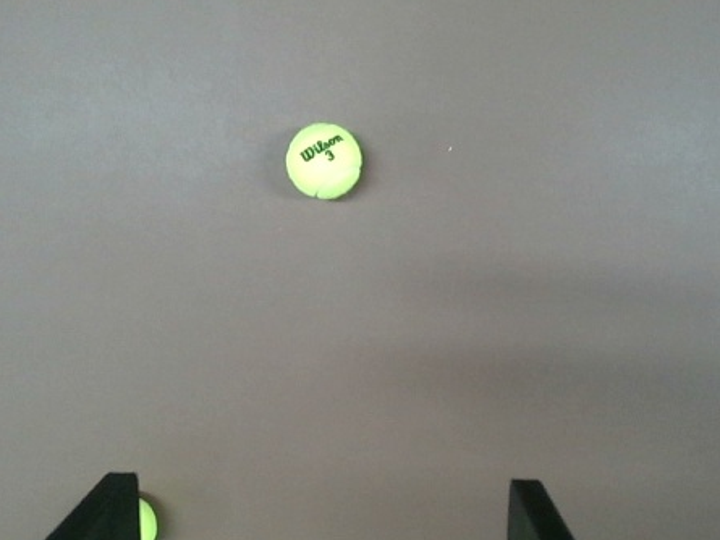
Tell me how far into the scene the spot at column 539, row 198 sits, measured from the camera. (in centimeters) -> 62.2 cm
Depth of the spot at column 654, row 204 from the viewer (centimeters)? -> 62.4 cm
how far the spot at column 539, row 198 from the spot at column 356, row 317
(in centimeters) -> 21.8 cm
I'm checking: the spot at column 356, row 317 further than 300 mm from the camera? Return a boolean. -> true
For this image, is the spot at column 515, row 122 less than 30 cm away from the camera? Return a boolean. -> false
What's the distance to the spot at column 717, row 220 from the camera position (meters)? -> 0.627 m
